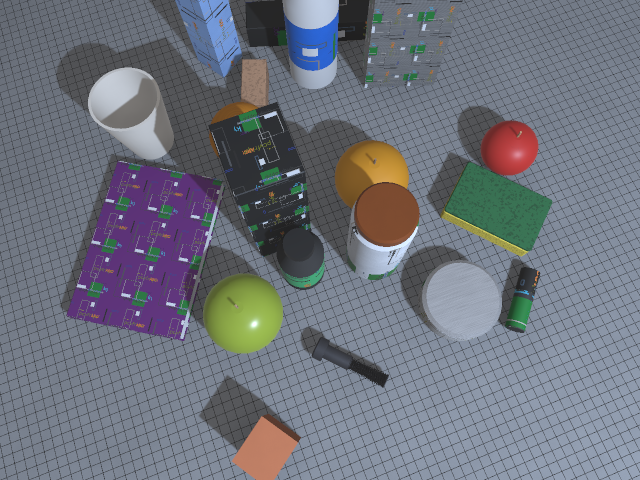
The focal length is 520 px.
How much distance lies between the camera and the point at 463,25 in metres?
0.691

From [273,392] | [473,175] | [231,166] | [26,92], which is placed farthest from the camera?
[26,92]

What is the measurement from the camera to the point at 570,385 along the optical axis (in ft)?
1.847

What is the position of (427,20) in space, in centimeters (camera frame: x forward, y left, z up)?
(54.9, -11.3, 23.0)

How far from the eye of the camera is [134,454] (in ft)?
1.802

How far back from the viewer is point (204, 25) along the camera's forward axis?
581 millimetres

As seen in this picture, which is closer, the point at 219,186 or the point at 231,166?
the point at 231,166

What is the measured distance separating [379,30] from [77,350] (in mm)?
481

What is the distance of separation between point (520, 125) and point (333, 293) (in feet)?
0.928

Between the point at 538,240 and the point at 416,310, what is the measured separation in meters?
0.167

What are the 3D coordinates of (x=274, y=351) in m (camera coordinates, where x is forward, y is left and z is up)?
(0.577, 0.050, -0.123)

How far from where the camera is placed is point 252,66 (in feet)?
2.096

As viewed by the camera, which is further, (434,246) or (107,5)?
(107,5)

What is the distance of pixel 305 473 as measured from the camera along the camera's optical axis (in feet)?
1.778

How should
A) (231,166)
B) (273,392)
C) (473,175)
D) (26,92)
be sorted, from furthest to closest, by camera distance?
(26,92) > (473,175) > (273,392) > (231,166)

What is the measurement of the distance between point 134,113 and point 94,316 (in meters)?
0.245

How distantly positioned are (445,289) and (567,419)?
18.7 centimetres

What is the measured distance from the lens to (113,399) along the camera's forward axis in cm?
56.5

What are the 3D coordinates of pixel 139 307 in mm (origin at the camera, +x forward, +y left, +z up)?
(573, 198, -74)

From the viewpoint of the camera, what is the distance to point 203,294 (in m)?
0.596

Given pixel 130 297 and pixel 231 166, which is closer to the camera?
pixel 231 166

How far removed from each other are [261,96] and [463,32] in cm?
28.4

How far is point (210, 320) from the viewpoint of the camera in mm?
521
